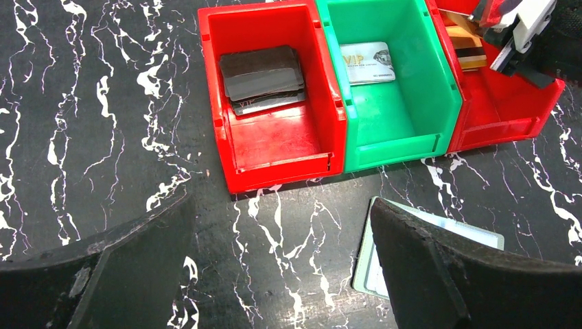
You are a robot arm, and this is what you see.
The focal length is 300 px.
Question: To get the green bin located at <403, 110> out of the picture by the shortest sideways route, do I slide it right or left?
Answer: right

Question: If one sentence says the green bin located at <403, 110> is not left of centre and another says the green bin located at <403, 110> is not right of centre, which sentence is correct, the first or the second?
Answer: the first

